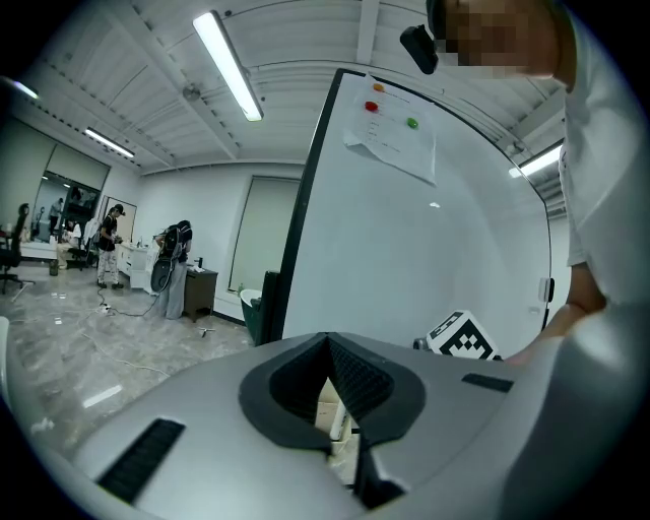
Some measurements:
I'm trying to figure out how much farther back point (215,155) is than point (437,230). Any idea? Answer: Close to 2.01 m.
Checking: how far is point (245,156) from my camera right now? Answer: Looks like 2.30 m.
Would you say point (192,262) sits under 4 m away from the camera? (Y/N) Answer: Y
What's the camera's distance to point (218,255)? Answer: I'd estimate 2.26 m.
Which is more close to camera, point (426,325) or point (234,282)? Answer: Pretty sure it's point (426,325).
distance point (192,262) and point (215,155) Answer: Just about 2.08 m.
